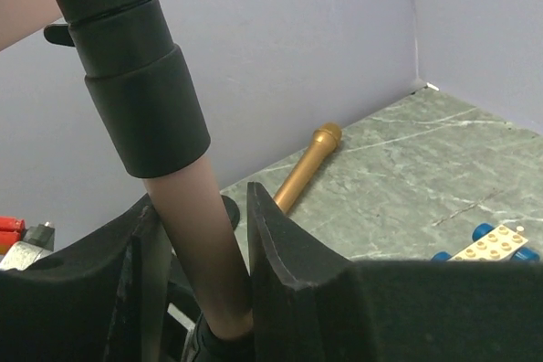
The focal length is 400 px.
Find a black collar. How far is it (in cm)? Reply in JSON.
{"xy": [141, 97], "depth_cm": 9.3}
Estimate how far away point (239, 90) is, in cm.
71.2
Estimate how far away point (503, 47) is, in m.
0.583
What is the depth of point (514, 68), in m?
0.579
